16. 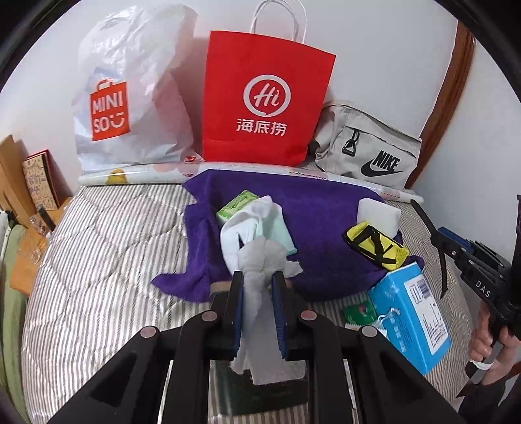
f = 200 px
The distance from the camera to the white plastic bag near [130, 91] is 205 mm.
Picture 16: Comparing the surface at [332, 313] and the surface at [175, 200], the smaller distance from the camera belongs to the surface at [332, 313].
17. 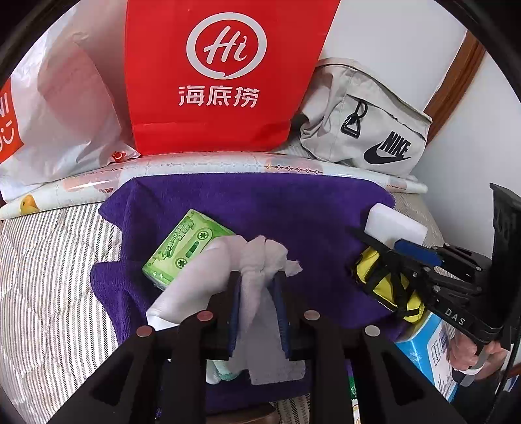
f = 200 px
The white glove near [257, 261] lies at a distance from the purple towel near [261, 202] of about 108 mm.
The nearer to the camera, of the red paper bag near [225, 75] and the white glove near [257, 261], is the white glove.
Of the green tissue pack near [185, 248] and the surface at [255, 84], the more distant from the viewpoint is the surface at [255, 84].
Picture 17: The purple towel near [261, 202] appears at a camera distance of 223 mm.
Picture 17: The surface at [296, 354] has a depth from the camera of 62 mm.
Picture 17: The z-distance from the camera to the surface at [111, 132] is 186 mm.
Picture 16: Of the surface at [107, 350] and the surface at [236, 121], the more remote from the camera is the surface at [236, 121].
